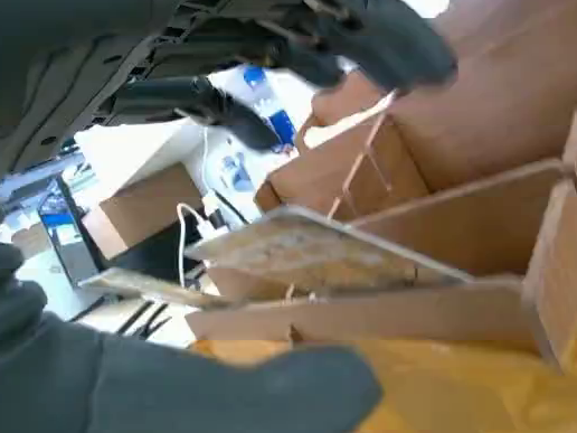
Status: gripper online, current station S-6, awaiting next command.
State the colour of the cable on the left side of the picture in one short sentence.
The cable is white.
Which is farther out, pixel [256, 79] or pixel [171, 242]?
pixel [171, 242]
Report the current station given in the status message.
Station S-6
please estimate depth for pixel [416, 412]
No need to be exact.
5in
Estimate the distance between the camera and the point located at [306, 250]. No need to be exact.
4in
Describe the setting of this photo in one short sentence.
It is a cluttered indoor workspace with open cardboard boxes.
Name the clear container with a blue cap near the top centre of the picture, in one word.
Bottle
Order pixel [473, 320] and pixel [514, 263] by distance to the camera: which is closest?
pixel [473, 320]
